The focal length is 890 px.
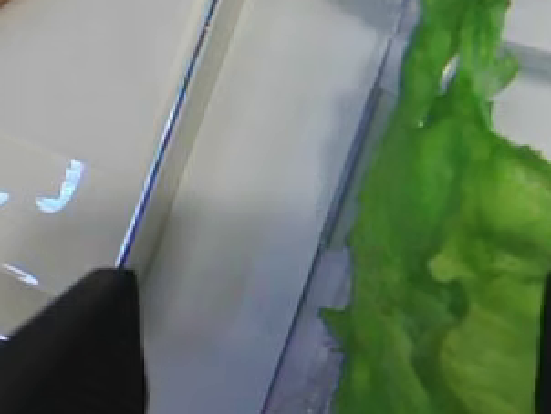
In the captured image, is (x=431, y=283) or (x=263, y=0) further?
(x=263, y=0)

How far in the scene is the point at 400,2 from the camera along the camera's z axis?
234mm

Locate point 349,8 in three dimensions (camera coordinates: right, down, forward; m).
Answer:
(0.020, -0.055, 0.241)

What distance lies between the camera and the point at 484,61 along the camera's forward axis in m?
0.127

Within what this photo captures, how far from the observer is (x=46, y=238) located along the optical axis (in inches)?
10.85

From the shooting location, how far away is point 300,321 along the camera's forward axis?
241 mm

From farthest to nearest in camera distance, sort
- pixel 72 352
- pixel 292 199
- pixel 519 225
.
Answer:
pixel 292 199
pixel 519 225
pixel 72 352

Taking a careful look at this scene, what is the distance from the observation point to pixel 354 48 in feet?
0.785

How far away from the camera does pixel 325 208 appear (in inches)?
9.44

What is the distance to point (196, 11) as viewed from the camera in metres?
0.257

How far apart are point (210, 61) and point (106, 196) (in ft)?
0.166

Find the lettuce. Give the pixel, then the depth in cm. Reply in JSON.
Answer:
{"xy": [464, 270], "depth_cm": 14.1}

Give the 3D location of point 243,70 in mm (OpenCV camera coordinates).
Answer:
(-9, -39, 253)

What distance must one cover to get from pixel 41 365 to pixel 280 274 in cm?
15.3

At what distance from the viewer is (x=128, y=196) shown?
0.264 meters

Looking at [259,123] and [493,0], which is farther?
[259,123]

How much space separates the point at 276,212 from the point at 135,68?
0.204 ft
